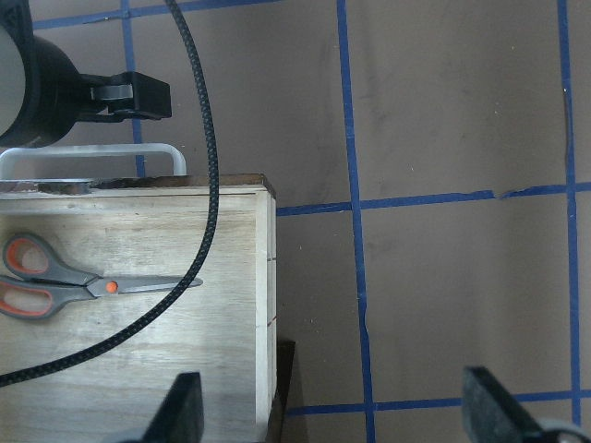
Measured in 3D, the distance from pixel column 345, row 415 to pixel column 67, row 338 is 32 cm.
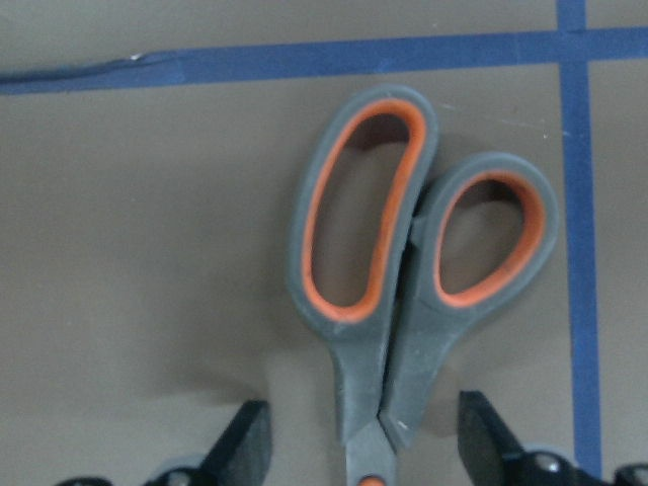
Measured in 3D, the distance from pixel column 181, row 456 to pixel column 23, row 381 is 5 cm.
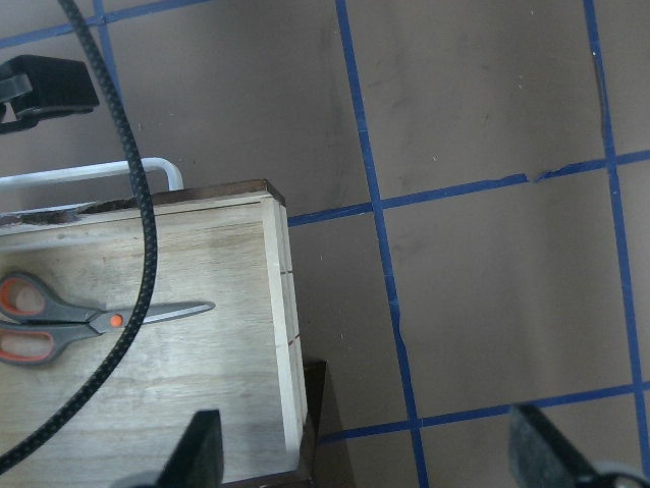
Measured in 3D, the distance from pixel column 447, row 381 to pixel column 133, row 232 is 35 cm.
